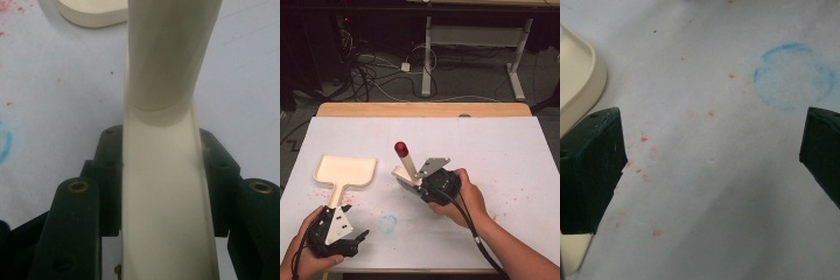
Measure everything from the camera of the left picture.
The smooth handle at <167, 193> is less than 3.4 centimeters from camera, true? Nope.
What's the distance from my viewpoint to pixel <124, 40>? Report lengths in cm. 23.3 centimeters.
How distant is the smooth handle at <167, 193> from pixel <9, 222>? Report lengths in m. 0.122 meters.
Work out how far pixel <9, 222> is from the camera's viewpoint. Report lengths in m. 0.155 meters.
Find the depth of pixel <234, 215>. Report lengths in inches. 2.9 inches.
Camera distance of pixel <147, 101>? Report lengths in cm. 9.5 centimeters.
